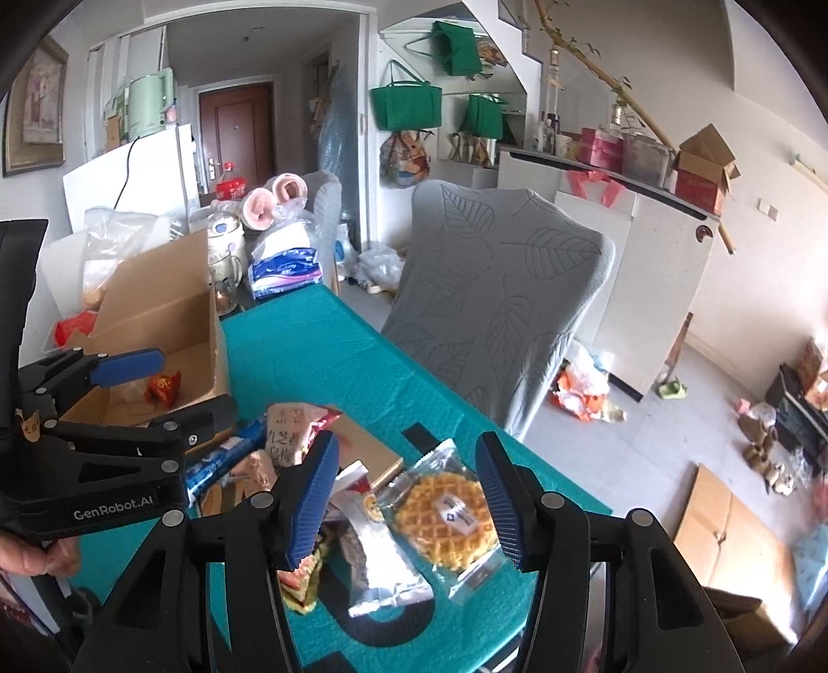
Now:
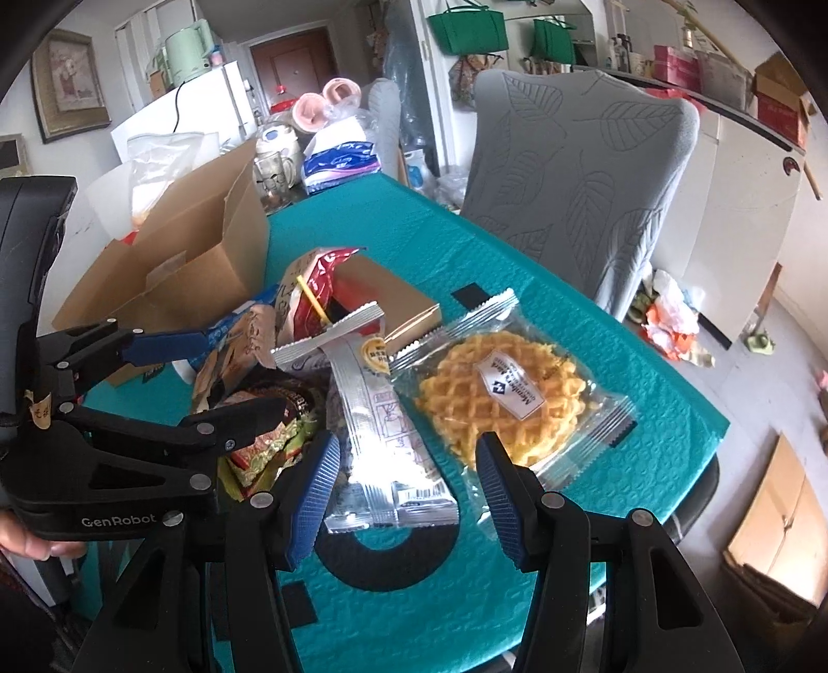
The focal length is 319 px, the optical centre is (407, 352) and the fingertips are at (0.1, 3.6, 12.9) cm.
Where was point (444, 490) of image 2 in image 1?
[423, 580]
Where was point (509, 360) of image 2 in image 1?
[455, 498]
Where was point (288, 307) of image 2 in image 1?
[283, 455]
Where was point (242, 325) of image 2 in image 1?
[246, 469]
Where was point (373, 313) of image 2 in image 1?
[360, 471]
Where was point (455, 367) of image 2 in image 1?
[419, 504]
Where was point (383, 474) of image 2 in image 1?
[388, 579]
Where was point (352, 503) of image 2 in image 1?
[368, 598]
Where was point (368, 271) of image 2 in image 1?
[344, 427]
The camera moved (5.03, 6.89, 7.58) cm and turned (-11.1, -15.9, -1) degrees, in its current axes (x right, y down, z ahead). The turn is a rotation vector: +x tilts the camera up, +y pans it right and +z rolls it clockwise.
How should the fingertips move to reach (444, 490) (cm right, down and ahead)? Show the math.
Match in image 1: (423, 580)
Lens distortion: significant, but it mostly cancels in the depth
Without the rotation = (423, 580) rotated by (11.1, 15.9, 1) degrees = (505, 506)
Shift in x = 505 − 444 = 61 px
Pixels from centre = 505 − 407 = 98 px
Depth = (focal length × move right − pixels from centre × move ahead) / shift = (319 × 5.03 − 98 × 7.58) / 61 = (1604.57 − 742.84) / 61 = 861.73 / 61 = 14.1 cm
Right of the camera ≈ 1.8 cm
Down from the camera ≈ 6.5 cm
Offset = (right, down, depth) − fingertips = (1.8, 6.5, 14.1) − (0.1, 3.6, 12.9) = (1.7, 2.9, 1.2) cm
Would closing now pinch that exact spot? no
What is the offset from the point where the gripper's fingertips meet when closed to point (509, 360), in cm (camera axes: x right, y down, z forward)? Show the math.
Match in image 1: (455, 498)
Lens distortion: too large to triangulate
Estimated depth ≈ 16.1 cm
Right of the camera ≈ 5.4 cm
Down from the camera ≈ 0.4 cm
Offset = (right, down, depth) − fingertips = (5.4, 0.4, 16.1) − (0.1, 3.6, 12.9) = (5.3, -3.2, 3.2) cm
Would closing now pinch that exact spot? no
